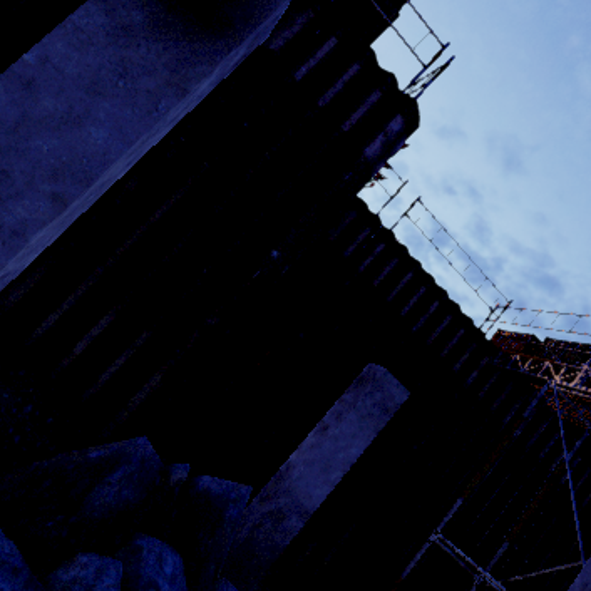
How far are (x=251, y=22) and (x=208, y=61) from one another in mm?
310

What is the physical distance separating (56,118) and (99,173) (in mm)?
308

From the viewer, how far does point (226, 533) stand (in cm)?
597

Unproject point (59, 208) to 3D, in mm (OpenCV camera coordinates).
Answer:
(-1092, -410, 2413)

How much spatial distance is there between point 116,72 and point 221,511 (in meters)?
4.99

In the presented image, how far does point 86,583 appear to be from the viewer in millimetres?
3973

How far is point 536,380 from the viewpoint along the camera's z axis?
13587 mm

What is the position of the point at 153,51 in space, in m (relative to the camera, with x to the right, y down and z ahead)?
(-0.69, -1.18, 2.50)

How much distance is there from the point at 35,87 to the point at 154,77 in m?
0.54

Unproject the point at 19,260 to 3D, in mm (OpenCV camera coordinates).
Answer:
(-1342, -180, 2539)

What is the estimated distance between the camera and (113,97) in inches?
96.7

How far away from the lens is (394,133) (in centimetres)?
811

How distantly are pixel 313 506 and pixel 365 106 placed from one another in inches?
240

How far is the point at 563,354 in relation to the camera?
875 inches

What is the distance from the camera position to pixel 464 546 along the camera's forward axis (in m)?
13.8

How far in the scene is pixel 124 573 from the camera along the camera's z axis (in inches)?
173

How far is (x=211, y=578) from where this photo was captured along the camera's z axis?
5666 millimetres
